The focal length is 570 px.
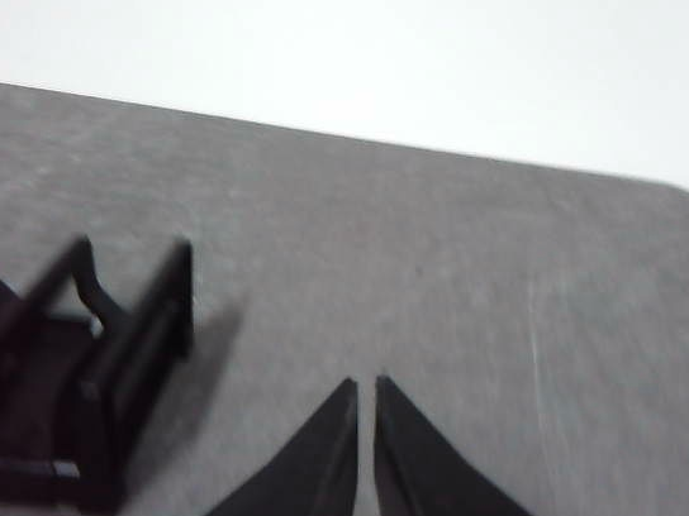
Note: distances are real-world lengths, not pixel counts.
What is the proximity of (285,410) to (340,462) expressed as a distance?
23.6 centimetres

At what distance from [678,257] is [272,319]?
15.79 inches

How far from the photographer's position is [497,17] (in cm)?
60.7

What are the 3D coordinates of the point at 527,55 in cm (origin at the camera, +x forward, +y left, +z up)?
(62.5, -20.1, 22.4)

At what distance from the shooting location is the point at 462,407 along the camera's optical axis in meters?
0.336

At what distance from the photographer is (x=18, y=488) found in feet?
0.819

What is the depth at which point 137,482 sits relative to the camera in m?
0.269

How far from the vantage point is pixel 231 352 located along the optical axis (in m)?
0.352

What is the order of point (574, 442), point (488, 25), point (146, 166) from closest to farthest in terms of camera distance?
1. point (574, 442)
2. point (146, 166)
3. point (488, 25)

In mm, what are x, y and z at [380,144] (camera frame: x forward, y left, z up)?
(690, -44, 137)

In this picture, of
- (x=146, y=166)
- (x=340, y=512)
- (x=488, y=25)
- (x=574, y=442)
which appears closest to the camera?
(x=340, y=512)

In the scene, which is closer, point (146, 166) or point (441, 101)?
point (146, 166)

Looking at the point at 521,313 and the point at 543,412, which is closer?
the point at 543,412

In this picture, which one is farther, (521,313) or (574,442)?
(521,313)

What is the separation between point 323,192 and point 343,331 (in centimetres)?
20.8

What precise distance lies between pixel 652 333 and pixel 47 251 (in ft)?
1.472

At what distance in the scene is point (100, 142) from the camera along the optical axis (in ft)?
1.912

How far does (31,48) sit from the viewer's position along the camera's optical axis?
26.48 inches

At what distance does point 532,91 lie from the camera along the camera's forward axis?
64.5 cm

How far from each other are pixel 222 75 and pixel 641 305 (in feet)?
1.651

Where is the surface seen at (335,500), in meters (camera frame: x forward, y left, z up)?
(0.087, 0.001, -0.037)

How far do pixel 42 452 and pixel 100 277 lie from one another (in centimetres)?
16.6

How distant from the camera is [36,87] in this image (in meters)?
0.693
